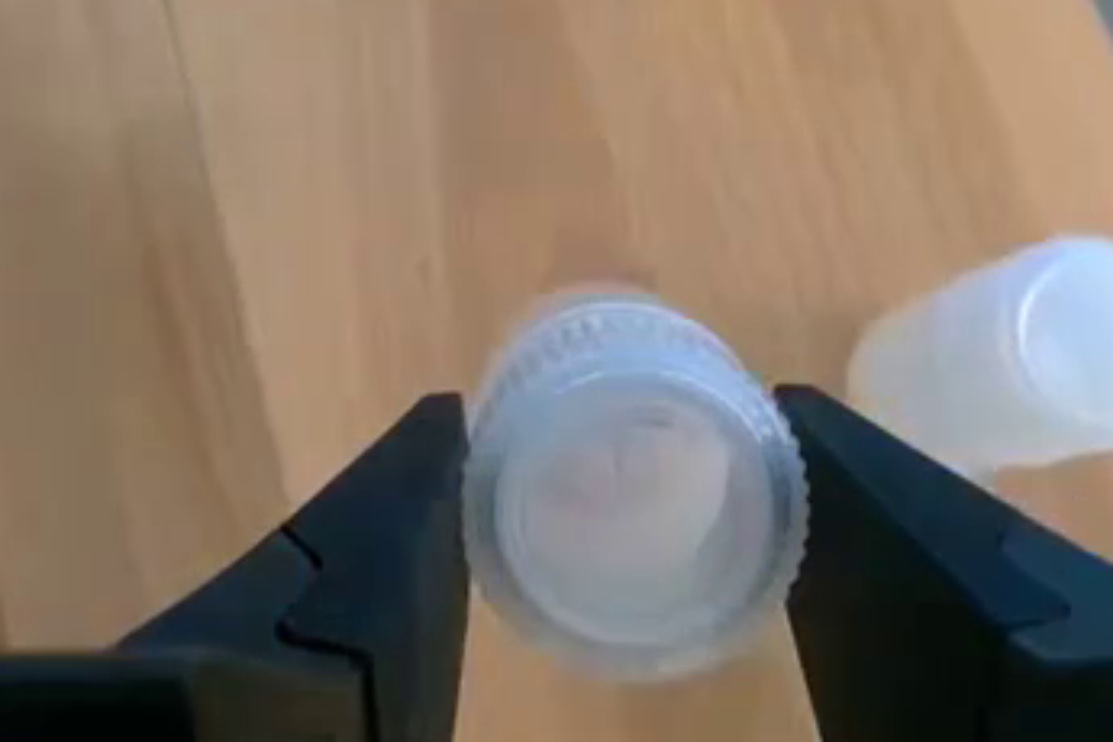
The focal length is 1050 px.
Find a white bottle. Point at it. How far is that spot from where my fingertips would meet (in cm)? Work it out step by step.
Where the fingertips would meet: at (624, 435), depth ≈ 10.9 cm
White bottle: at (1030, 369), depth ≈ 15.2 cm
Ahead = object depth − fingertip depth = 15.2 − 10.9 = 4.3 cm
Right of the fingertips ≈ 6.4 cm
Down from the fingertips ≈ -0.2 cm
Straight-line distance = √(ahead² + right² + down²) = √(4.3² + 6.4² + (-0.2)²) = 7.7 cm
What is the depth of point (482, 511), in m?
0.09
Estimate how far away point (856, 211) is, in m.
0.21
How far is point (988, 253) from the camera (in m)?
0.21
